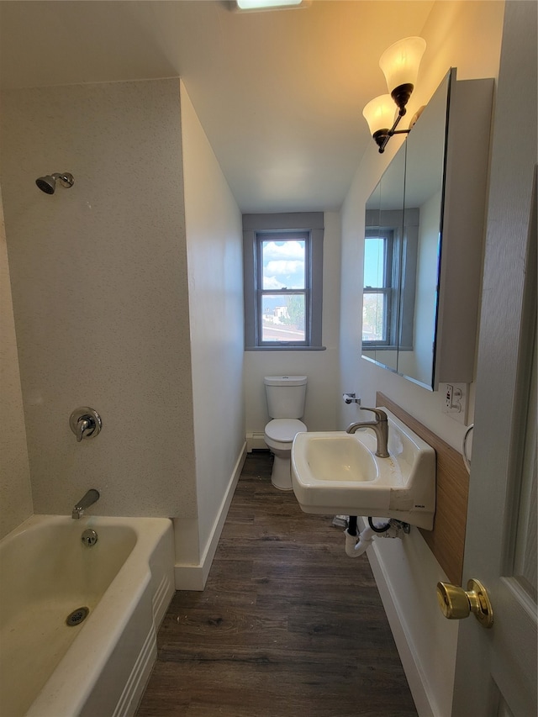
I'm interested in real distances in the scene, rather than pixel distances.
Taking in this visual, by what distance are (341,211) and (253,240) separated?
0.86 m

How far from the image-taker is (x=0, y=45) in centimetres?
101

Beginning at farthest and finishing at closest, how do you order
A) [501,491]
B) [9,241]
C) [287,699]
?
[9,241], [287,699], [501,491]

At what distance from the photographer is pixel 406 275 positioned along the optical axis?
1100mm

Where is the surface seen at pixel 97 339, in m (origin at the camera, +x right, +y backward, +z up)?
(-0.80, -1.31, 0.09)

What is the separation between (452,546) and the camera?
2.78ft

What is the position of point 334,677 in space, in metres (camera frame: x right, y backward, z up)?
(0.26, -1.10, -1.26)

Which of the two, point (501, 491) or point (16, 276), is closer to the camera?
point (501, 491)

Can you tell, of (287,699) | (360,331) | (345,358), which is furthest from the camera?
(345,358)

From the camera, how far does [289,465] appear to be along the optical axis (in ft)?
7.66

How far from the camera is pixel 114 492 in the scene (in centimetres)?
139

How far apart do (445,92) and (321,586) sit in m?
2.06

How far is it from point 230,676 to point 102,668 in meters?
0.60

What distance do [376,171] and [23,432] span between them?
227 cm

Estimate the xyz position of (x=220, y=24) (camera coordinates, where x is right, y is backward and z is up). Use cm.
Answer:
(-16, -94, 112)

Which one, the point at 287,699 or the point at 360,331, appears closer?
the point at 287,699

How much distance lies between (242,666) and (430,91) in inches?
89.6

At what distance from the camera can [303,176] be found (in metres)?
1.98

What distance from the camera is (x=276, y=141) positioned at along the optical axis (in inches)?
62.2

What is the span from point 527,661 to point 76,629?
160cm

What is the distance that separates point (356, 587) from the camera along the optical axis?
4.80 feet

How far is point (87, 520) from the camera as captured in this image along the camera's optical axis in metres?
1.37

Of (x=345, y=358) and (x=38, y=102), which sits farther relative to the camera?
(x=345, y=358)
